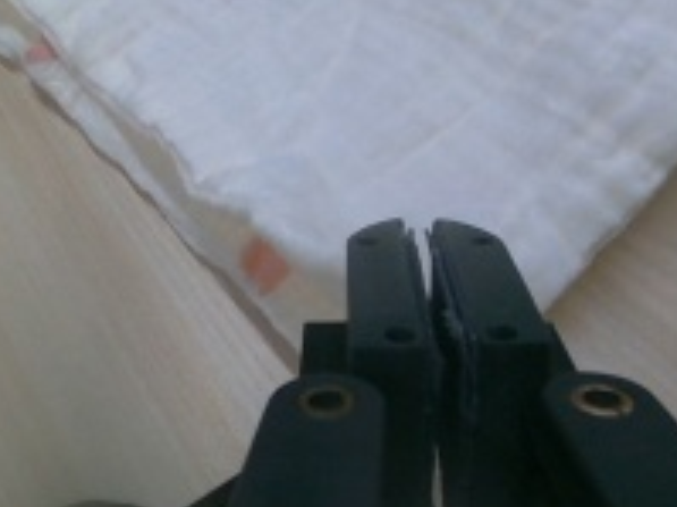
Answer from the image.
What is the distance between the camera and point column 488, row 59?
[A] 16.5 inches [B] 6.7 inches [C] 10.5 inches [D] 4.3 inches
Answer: B
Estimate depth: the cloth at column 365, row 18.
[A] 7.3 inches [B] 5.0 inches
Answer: A
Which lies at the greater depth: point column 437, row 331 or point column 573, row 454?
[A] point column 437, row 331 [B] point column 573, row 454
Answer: A
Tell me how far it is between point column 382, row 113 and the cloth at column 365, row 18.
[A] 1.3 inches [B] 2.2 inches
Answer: A
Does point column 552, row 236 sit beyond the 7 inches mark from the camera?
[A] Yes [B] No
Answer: B
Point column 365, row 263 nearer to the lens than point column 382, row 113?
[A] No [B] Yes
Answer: B
